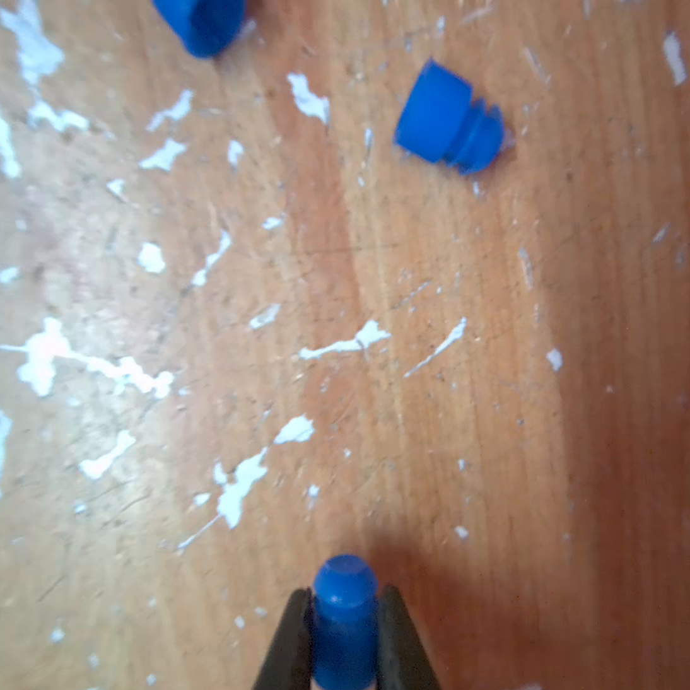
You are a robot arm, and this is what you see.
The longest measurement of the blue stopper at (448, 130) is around 22 mm.
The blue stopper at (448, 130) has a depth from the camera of 88 mm.
